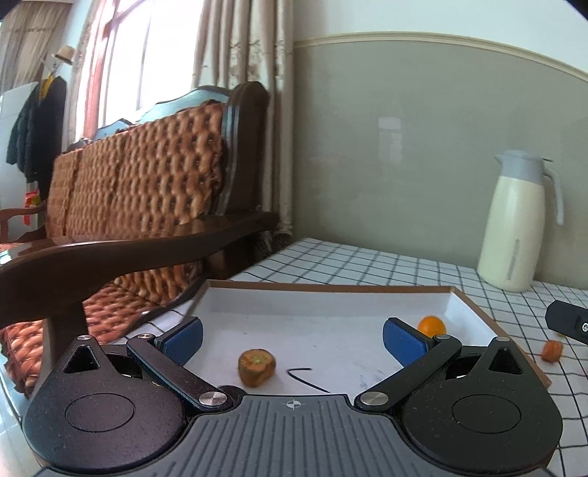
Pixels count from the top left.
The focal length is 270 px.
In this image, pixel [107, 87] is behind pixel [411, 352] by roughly 111.0 centimeters.
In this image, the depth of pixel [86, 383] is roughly 5.4 centimeters.
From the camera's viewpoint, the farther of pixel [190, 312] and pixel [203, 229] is pixel [203, 229].
